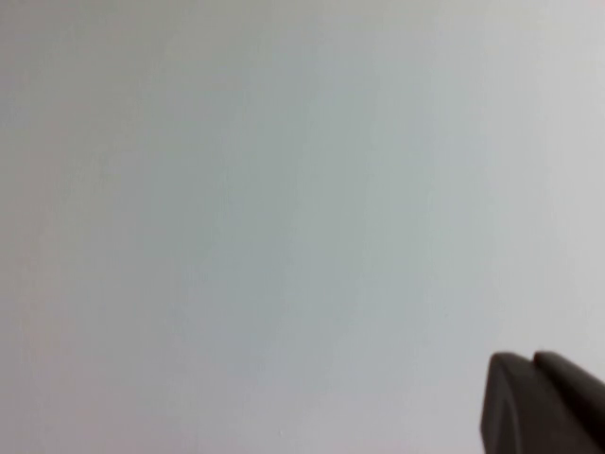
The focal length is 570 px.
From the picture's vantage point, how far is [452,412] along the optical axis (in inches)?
22.46

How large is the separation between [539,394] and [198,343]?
54.8 cm

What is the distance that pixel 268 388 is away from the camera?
0.60 m

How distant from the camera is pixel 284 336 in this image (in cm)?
60.8

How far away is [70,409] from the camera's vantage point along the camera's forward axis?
608mm

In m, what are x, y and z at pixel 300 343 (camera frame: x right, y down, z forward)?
(0.000, 0.110, 0.605)

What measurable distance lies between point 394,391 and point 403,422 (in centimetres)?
3.1

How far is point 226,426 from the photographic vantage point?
0.59 m

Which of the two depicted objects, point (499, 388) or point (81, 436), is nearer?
point (499, 388)

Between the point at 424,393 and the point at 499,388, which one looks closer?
the point at 499,388

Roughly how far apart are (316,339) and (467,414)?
0.17 metres

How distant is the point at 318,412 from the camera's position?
587 mm

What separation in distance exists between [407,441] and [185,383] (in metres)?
0.23

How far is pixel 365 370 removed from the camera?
59.2cm

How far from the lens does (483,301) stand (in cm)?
59.0

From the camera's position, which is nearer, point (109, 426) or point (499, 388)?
point (499, 388)

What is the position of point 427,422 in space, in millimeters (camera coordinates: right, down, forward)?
(126, 181, 571)

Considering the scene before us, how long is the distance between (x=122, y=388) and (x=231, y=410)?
0.388 ft

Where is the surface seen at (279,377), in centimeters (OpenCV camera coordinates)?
(-2.2, 14.4, 60.0)

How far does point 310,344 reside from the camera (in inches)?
23.78

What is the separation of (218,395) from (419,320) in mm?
224
